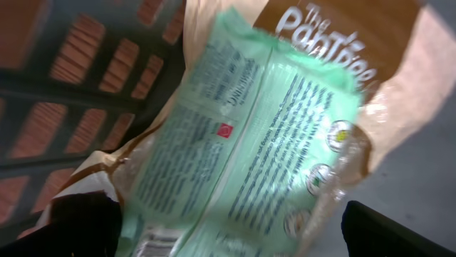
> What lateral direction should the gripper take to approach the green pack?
right
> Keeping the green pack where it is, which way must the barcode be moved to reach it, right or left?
right
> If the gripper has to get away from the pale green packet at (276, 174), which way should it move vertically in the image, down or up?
down
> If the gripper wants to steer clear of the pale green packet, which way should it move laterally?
left
